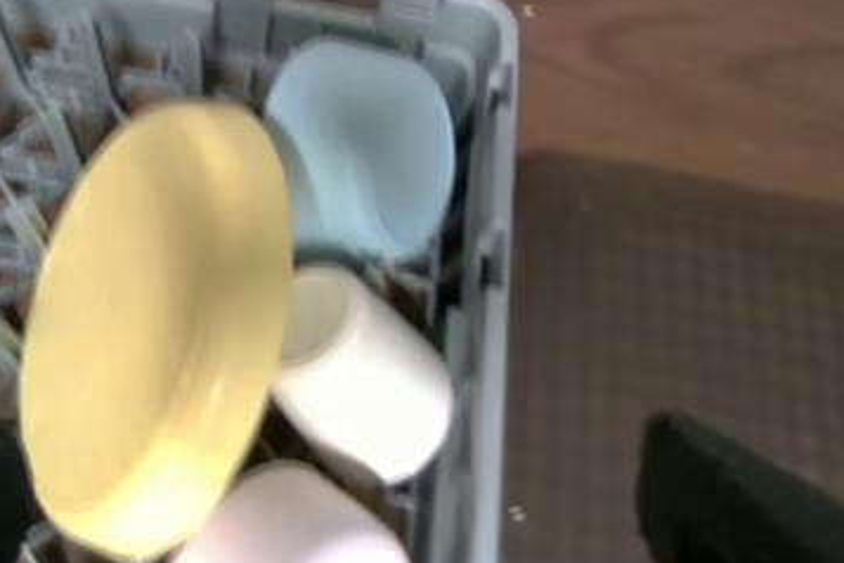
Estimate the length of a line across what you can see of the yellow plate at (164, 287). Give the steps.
Actual span ≈ 16.6 cm
Opposite edges: (100, 552), (212, 102)
Span in the image = √((212 − 100)² + (552 − 102)²) = 464 px
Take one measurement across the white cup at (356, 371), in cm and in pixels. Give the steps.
Actual span ≈ 6.5 cm
Opposite edges: (298, 430), (407, 321)
Span in the image = √((407 − 298)² + (430 − 321)²) = 154 px
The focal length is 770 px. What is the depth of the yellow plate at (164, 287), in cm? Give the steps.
Distance from the camera = focal length × actual span ÷ span in the image = 770 × 16.6 ÷ 464 = 27.5 cm
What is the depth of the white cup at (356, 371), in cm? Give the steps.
Distance from the camera = focal length × actual span ÷ span in the image = 770 × 6.5 ÷ 154 = 32.5 cm
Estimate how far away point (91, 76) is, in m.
0.445
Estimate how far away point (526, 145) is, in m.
0.490
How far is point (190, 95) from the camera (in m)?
0.458
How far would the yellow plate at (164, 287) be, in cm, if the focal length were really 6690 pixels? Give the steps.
Distance from the camera = focal length × actual span ÷ span in the image = 6690 × 16.6 ÷ 464 = 239.3 cm
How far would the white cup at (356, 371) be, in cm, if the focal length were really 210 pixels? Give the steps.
Distance from the camera = focal length × actual span ÷ span in the image = 210 × 6.5 ÷ 154 = 8.9 cm
